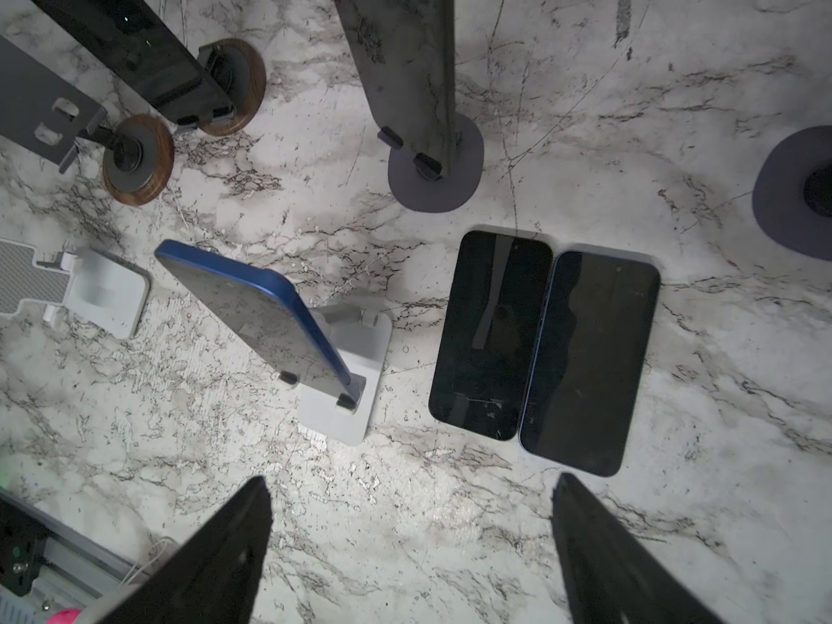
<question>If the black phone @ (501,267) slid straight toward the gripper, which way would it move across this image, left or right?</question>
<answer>left</answer>
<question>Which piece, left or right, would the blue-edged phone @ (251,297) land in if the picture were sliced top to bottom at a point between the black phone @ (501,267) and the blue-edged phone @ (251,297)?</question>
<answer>left</answer>
